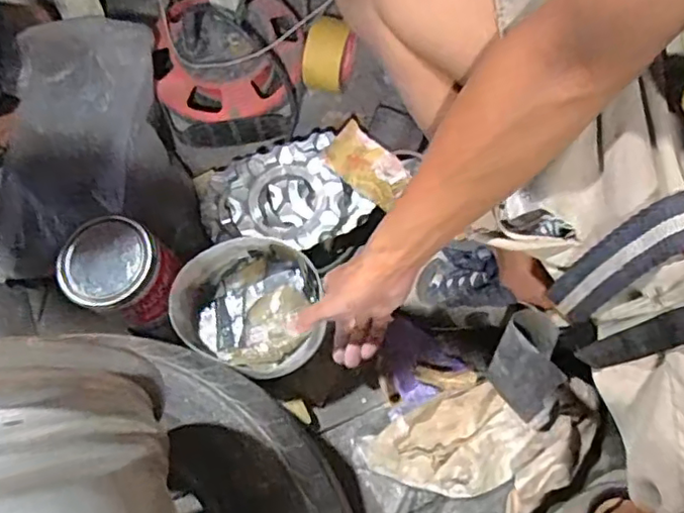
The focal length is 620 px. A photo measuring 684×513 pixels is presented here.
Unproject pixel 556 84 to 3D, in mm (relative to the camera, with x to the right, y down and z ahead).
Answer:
(141, -114, 401)

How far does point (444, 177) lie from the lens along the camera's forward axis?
483 mm

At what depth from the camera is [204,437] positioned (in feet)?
1.833

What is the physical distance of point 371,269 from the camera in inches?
22.17

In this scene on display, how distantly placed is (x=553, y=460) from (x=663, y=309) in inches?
11.22

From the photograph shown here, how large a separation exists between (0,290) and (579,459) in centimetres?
71.3

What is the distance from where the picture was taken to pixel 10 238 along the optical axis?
2.534 feet

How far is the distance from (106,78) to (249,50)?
174mm

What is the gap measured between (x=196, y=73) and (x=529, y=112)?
483mm

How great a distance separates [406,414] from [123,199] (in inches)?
16.87

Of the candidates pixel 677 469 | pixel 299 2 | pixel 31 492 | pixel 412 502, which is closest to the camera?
pixel 31 492

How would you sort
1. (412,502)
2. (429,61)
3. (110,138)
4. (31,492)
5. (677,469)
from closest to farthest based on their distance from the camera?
(31,492) < (677,469) < (429,61) < (412,502) < (110,138)

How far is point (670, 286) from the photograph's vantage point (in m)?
0.392

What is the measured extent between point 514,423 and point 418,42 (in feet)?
1.366

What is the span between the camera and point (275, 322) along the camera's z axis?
714mm

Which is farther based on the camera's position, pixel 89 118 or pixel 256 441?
pixel 89 118

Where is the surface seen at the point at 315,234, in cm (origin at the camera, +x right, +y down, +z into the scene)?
(-3.1, -2.6, 74.8)

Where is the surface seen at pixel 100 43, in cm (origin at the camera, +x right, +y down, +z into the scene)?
(-28.4, -25.1, 73.7)

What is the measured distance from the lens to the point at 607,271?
0.435 metres

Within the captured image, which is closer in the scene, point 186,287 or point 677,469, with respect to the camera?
point 677,469

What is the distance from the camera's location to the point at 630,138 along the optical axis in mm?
420

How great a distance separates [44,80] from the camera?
30.07 inches

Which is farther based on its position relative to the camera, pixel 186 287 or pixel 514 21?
pixel 186 287
